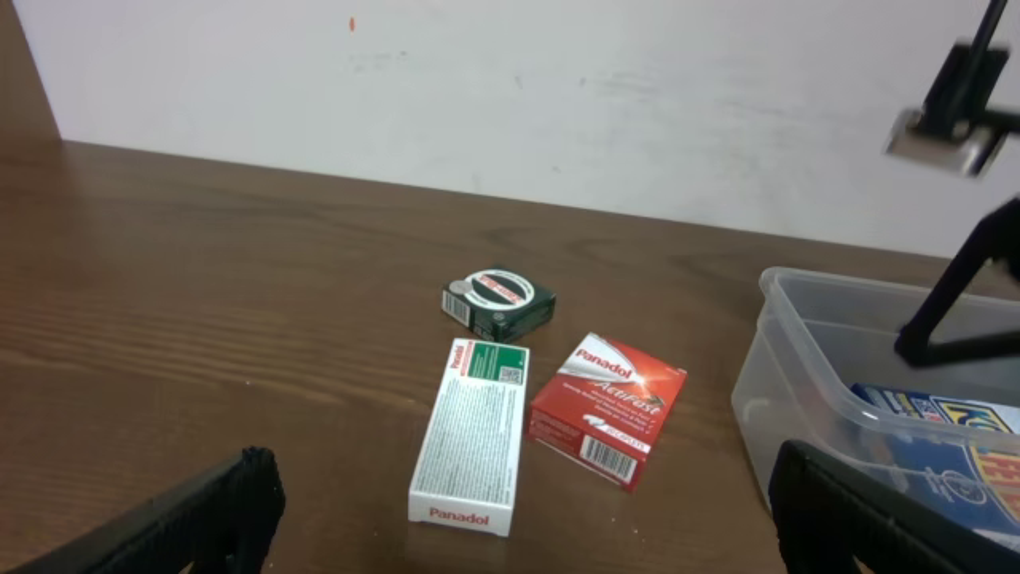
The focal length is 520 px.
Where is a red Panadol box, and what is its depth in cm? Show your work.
Position in the image: (603, 404)
Endpoints: (550, 381), (659, 432)
Apparent span = √((659 − 550)² + (432 − 381)²) = 120 px
True span ≈ 6.8 cm
Distance from the camera = focal length × true span / apparent span = 520 × 6.8 / 120 = 29.5 cm
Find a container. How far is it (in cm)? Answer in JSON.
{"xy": [834, 318], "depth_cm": 32.9}
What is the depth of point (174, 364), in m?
0.33
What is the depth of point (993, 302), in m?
0.33
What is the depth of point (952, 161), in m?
0.23
